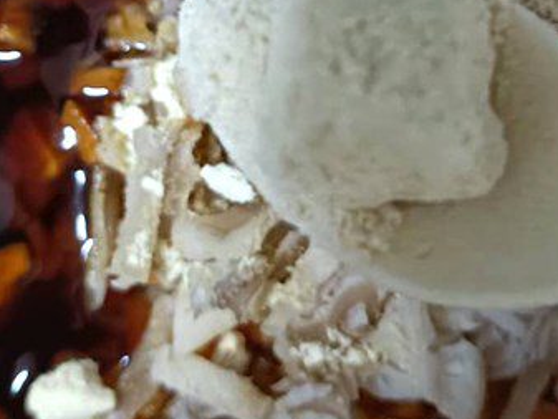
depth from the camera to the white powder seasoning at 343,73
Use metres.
0.190 metres.
